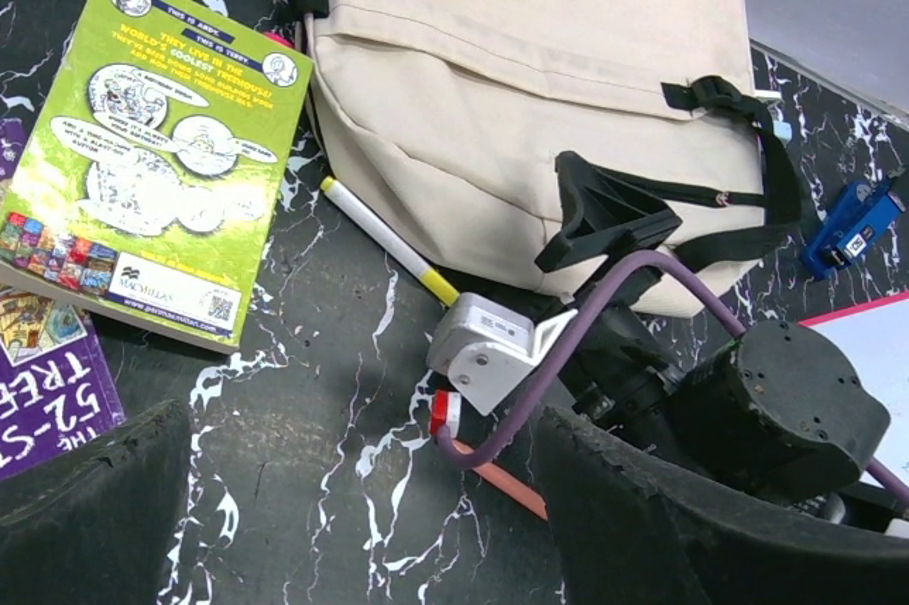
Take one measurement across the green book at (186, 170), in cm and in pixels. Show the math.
Actual span ≈ 12.9 cm
Opposite edges: (37, 123), (276, 199)
Span in the image = √((276 − 37)² + (199 − 123)²) = 251 px
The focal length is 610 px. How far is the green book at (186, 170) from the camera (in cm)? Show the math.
Distance = focal length × actual span ÷ span in the image = 610 × 12.9 ÷ 251 = 31.4 cm
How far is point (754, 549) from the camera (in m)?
0.07
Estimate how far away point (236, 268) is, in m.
0.35
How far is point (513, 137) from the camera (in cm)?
43.8
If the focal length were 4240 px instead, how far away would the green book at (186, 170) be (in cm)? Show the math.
Distance = focal length × actual span ÷ span in the image = 4240 × 12.9 ÷ 251 = 217.9 cm
